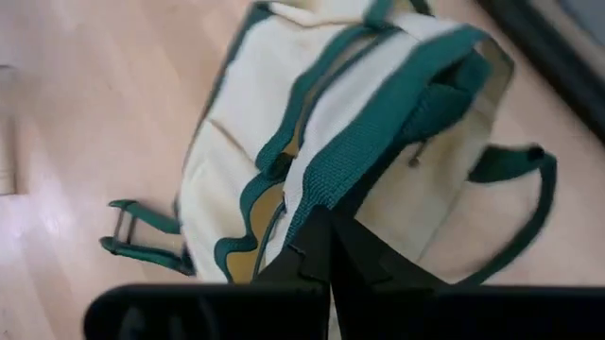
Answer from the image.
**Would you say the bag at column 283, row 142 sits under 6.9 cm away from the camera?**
nope

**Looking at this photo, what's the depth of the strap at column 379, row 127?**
approx. 11.5 cm

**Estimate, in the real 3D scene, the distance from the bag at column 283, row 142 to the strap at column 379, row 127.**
approx. 6.0 cm

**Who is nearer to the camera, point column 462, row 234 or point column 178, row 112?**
point column 462, row 234

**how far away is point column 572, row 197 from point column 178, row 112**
approx. 33.6 cm

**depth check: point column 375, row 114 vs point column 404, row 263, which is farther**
point column 375, row 114

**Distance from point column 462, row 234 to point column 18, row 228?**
approx. 47.3 cm

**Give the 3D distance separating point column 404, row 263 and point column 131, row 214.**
approx. 31.7 cm

